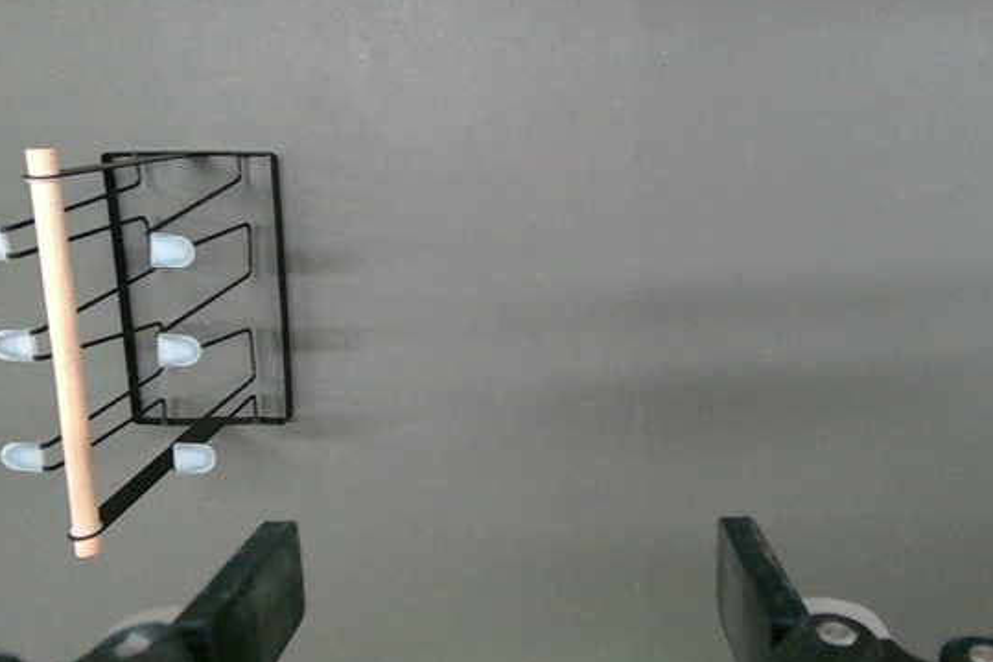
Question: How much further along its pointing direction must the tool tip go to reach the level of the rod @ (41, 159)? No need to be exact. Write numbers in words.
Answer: Twenty-three centimetres.

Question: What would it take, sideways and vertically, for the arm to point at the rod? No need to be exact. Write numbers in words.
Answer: Left twenty-seven centimetres, up twelve centimetres.

